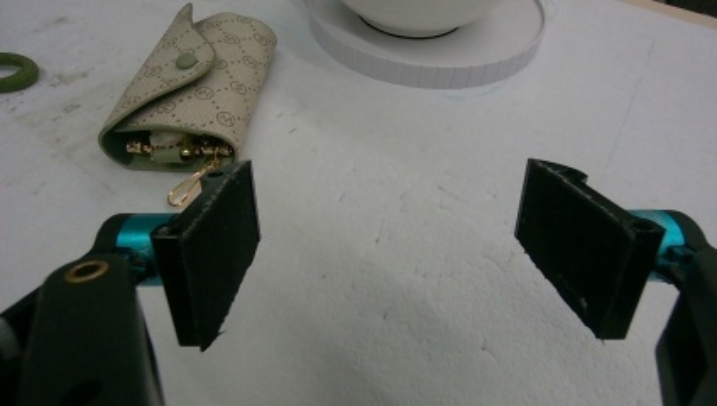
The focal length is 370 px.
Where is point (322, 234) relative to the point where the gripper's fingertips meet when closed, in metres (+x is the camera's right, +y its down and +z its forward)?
(-0.024, 0.007, 0.047)

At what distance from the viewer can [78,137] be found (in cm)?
18.9

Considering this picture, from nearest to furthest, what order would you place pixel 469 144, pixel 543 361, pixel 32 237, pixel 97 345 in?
1. pixel 97 345
2. pixel 543 361
3. pixel 32 237
4. pixel 469 144

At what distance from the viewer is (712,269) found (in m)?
0.07

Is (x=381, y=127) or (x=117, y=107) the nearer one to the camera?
(x=117, y=107)

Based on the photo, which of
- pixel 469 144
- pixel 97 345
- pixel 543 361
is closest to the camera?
pixel 97 345

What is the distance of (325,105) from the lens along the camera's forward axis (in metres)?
0.21

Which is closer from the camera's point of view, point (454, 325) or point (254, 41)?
point (454, 325)

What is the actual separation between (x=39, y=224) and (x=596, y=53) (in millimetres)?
338

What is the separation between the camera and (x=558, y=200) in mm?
93

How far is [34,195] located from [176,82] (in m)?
0.08

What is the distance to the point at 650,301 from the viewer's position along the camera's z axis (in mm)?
145

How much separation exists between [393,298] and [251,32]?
171 millimetres

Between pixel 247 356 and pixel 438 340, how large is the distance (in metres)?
0.07

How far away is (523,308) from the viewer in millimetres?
143

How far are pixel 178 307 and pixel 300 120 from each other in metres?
0.14

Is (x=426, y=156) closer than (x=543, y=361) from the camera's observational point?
No

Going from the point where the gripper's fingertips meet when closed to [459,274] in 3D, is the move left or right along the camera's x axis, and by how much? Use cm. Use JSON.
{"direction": "right", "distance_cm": 3.3}

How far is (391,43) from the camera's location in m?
0.23

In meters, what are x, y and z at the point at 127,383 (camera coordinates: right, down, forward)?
(-0.028, 0.022, 0.045)

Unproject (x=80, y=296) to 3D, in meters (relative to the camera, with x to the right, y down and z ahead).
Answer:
(-0.045, 0.015, 0.059)

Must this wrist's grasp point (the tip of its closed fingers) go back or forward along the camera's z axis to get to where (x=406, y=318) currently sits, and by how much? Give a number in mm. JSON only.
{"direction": "forward", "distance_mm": 26}

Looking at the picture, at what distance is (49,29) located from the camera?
252mm

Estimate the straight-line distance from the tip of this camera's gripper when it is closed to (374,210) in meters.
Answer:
0.06

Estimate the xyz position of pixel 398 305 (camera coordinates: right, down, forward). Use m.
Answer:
(0.016, 0.040, 0.142)

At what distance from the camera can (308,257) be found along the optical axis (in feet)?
0.50

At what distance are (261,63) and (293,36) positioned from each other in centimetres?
5.7
